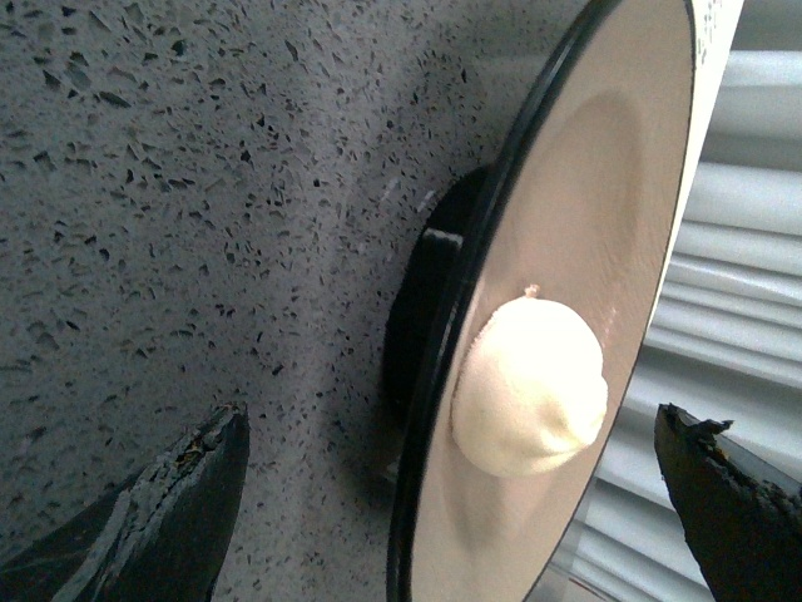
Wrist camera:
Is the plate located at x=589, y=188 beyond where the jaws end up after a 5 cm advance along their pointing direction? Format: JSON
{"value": true}
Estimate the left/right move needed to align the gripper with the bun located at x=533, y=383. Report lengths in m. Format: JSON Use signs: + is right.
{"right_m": 0.028}
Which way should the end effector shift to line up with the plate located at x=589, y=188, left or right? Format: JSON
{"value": "right"}
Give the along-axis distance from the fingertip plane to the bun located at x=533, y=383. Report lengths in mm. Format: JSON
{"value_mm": 32}
